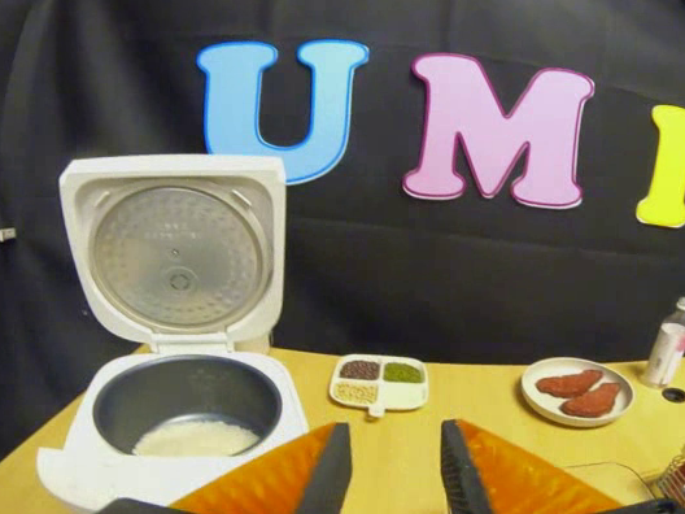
The surface at x=77, y=164 sits 36.5 cm from the camera.
Seen from the camera, the surface at x=481, y=326 lies at a depth of 78.8 cm.
From where the picture was taken, the surface at x=515, y=348 is about 79.0 cm away.
For the surface at x=216, y=16 versus the surface at x=204, y=299, the deeper object is the surface at x=216, y=16.
